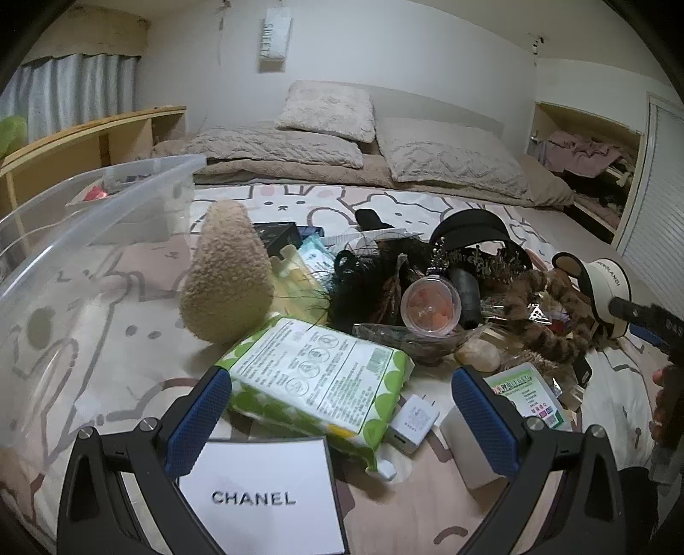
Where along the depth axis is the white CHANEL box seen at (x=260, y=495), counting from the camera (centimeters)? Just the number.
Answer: 12.8
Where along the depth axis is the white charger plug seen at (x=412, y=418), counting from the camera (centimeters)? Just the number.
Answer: 21.4
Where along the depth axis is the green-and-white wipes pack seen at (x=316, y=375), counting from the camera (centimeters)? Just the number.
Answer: 20.6
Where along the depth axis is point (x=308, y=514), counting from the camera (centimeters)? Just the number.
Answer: 12.2
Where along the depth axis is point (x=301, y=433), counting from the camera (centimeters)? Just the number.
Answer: 18.4
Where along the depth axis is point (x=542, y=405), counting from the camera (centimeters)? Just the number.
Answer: 16.9
